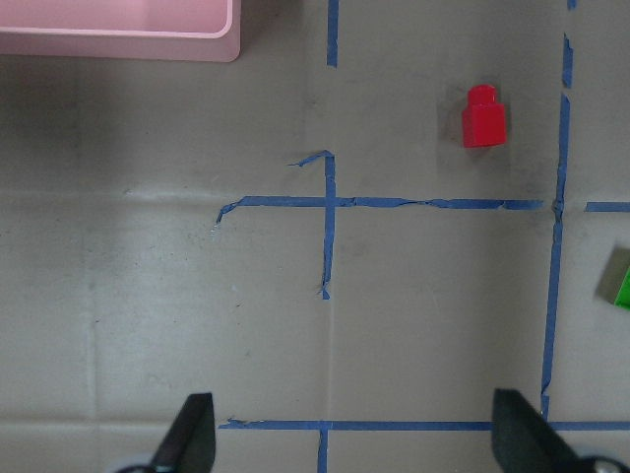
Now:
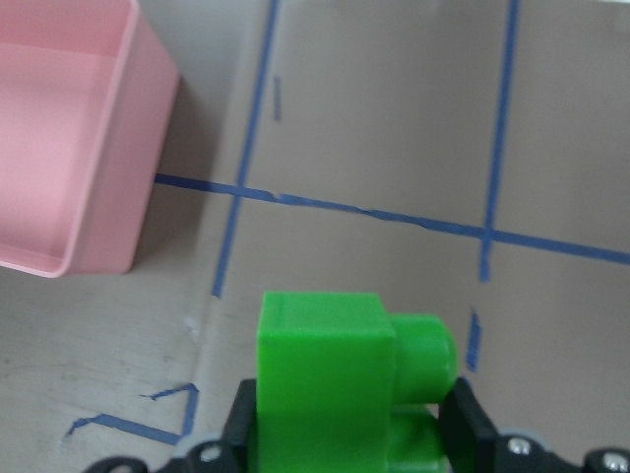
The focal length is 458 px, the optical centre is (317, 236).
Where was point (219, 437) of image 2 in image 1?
on the gripper
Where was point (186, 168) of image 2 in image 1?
out of view
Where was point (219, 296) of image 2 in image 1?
[334, 64]
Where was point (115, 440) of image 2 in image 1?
[263, 218]
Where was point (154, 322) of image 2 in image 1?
[276, 102]
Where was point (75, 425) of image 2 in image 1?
[222, 212]
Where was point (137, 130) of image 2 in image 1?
out of view
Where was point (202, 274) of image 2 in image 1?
[314, 47]
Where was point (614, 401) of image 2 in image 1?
out of view
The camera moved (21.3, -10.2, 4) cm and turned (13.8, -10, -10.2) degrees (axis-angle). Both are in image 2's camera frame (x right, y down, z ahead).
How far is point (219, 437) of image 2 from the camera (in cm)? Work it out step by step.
In image 1: it moves with the camera, so can't triangulate
Depth by eye ≈ 11.7 cm
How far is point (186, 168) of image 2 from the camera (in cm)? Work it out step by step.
In image 1: out of view, so can't triangulate
Depth by eye ≈ 45.8 cm
